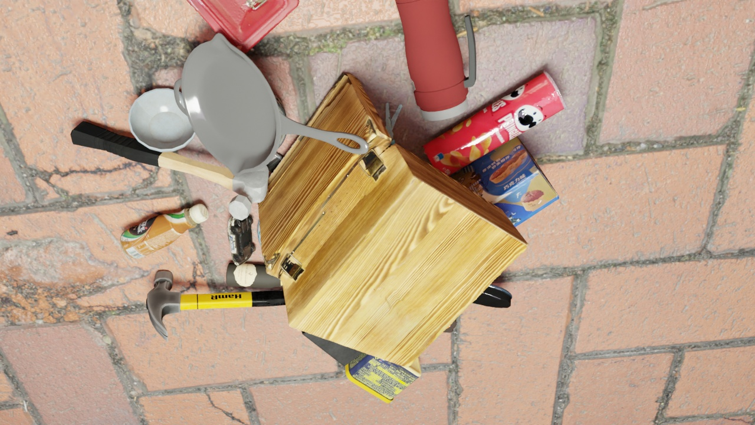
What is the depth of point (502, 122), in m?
0.865
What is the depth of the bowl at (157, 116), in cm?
87.8
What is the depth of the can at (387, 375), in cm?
118.2
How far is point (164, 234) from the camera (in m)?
0.961
